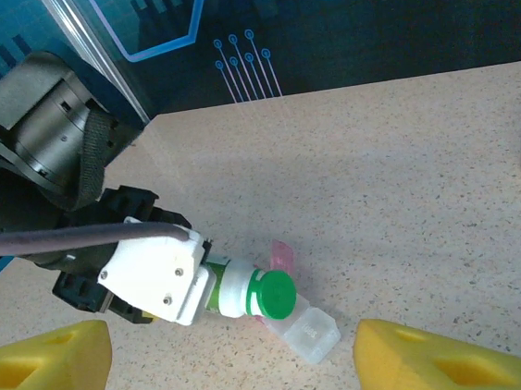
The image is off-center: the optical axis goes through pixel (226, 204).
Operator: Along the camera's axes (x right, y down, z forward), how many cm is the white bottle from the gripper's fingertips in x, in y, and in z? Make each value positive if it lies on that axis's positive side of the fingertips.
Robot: (0.5, 3.0, 18.4)
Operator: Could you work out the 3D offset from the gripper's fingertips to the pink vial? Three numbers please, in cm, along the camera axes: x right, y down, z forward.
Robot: (5.8, 1.9, 29.1)
